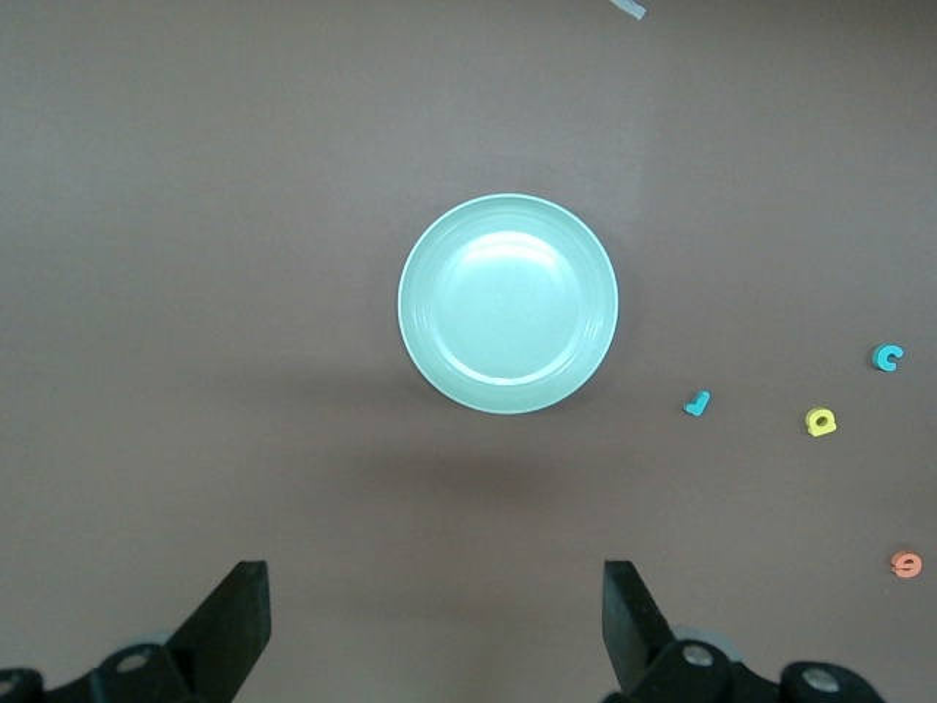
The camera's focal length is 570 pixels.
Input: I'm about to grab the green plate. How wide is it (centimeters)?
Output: 19.7 cm.
